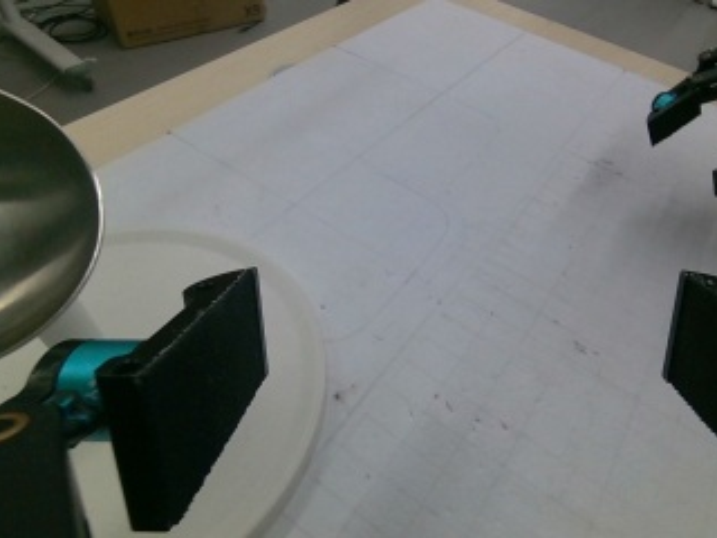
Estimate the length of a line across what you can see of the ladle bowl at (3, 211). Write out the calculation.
Actual size: about 6.8 cm
Opposite edges: (22, 101), (22, 344)
Size in pixels = 344 - 101 = 243 px
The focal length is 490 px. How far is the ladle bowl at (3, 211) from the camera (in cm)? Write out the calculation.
Distance = focal length * actual size / size in pixels = 490 * 6.8 / 243 = 13.7 cm
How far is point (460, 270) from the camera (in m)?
0.324
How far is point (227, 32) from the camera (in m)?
1.806
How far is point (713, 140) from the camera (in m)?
0.477
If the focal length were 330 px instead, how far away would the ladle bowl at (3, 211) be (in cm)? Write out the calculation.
Distance = focal length * actual size / size in pixels = 330 * 6.8 / 243 = 9.2 cm
